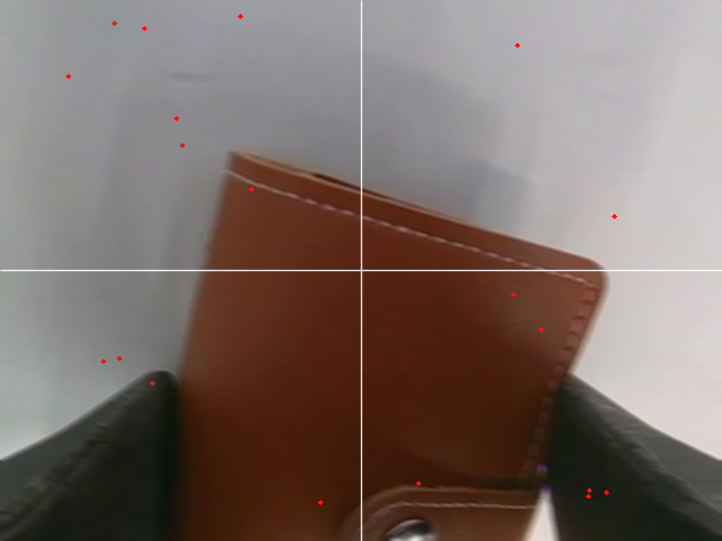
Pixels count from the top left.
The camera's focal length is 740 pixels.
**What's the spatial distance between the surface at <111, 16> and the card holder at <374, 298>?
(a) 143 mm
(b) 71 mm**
(b) 71 mm

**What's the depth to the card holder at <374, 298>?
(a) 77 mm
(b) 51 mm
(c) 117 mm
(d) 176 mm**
(c) 117 mm

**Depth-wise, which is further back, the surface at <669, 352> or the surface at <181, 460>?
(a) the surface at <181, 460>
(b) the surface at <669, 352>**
(b) the surface at <669, 352>

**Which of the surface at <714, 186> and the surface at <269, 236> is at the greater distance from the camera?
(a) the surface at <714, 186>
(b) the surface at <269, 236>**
(a) the surface at <714, 186>

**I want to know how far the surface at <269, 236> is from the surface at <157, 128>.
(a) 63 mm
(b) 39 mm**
(b) 39 mm

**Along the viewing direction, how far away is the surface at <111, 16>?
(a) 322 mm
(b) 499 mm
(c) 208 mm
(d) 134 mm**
(d) 134 mm

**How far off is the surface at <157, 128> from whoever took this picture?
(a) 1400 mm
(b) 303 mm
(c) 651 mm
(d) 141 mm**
(d) 141 mm

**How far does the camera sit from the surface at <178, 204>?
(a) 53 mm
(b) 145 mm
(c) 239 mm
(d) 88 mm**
(b) 145 mm

